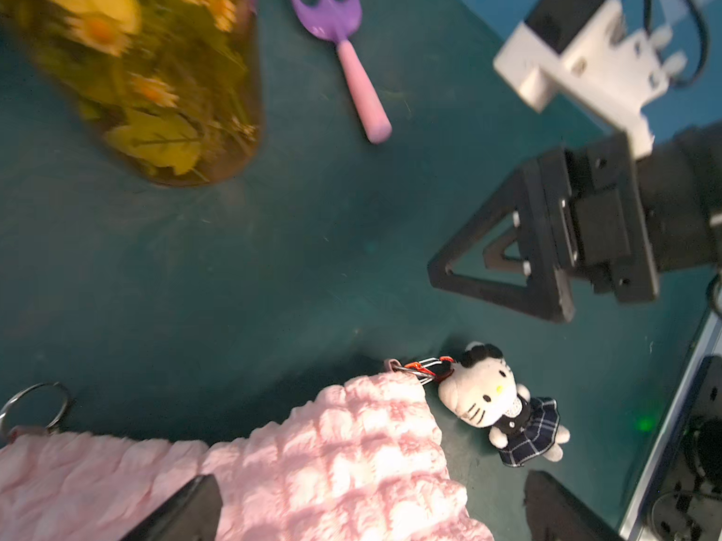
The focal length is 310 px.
If a wipe transition reveals the image starting from the left edge, is the gripper revealed after or before the metal clasp near (430, 371)? Answer in JSON.
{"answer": "before"}
If the gripper shifted slightly left, as seen from its camera, would its distance to the metal clasp near (430, 371) become smaller or larger? Answer in JSON.
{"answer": "larger"}
